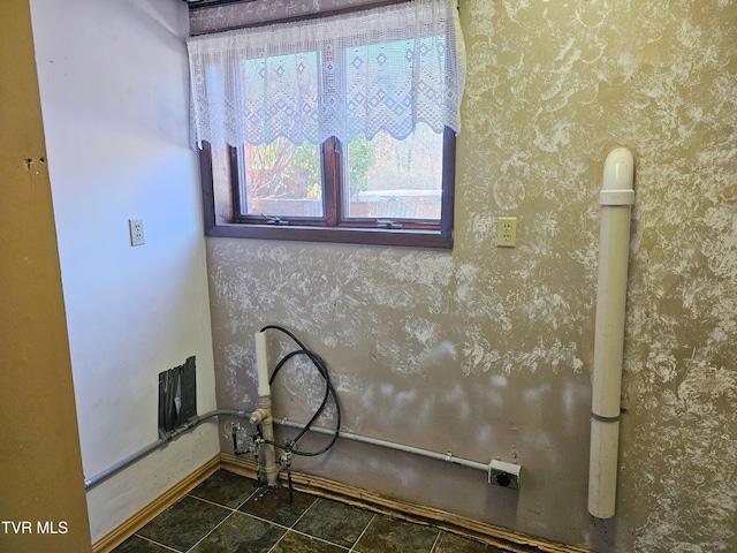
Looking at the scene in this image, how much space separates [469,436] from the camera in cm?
195

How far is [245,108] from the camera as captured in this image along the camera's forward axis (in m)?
2.03

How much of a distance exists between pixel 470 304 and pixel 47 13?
1.73 m

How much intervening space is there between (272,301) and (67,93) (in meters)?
1.08

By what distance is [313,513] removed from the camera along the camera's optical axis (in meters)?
2.14

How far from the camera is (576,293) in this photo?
66.9 inches

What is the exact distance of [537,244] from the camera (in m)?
1.73

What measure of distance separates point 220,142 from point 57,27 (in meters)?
0.66

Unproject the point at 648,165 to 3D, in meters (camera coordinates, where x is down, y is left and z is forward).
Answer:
(-0.34, -0.86, 1.54)

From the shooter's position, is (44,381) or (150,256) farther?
(150,256)

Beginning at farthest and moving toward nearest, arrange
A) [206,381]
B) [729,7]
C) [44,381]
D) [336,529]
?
[206,381] > [336,529] > [729,7] > [44,381]

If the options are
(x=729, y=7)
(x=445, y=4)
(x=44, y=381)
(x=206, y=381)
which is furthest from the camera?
(x=206, y=381)

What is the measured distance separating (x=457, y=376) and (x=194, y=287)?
4.11 ft

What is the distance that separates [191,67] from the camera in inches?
83.3

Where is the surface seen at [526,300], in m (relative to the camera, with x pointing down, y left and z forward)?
(0.08, -0.56, 1.77)

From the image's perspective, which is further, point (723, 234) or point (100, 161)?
point (100, 161)

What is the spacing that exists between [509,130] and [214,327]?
1590mm

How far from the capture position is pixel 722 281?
1.52m

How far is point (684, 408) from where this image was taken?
5.30 feet

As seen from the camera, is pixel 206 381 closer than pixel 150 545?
No

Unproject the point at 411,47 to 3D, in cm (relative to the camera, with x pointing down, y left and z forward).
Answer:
(-79, -15, 172)

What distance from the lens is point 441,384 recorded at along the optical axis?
1963mm

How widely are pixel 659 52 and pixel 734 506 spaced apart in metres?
1.43
